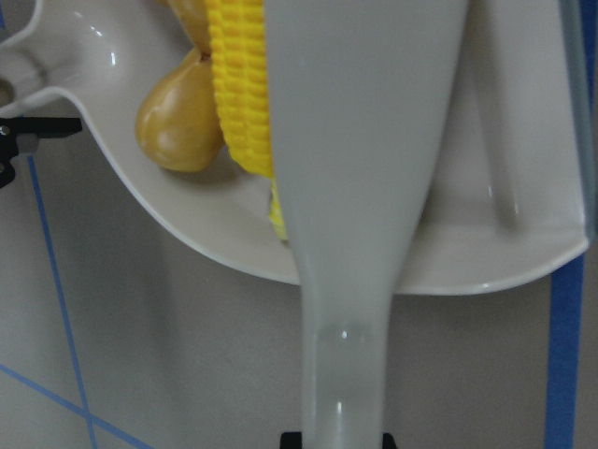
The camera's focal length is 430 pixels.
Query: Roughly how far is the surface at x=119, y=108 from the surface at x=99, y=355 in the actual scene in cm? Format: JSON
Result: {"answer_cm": 27.3}
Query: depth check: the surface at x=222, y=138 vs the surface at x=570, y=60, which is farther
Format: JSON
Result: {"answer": "surface at x=222, y=138"}
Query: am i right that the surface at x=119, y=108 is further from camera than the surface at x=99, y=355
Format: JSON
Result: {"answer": false}
